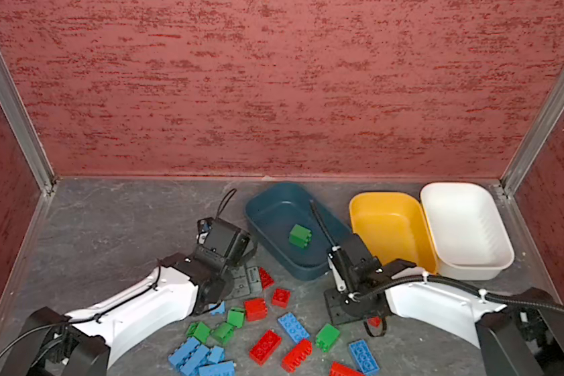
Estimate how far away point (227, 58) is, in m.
0.996
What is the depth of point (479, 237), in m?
1.118
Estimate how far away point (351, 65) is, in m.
1.007
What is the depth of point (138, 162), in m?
1.243
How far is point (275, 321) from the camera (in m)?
0.979
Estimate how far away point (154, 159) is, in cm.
123.0
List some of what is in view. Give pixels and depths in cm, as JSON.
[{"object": "blue long brick", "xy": [210, 374], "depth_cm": 89.0}]
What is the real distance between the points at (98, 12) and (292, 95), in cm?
42.1
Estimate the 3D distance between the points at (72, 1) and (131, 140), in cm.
34.6
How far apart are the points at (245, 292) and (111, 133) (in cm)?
57.6
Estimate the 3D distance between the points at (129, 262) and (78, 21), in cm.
50.5
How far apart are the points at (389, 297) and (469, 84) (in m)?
0.611
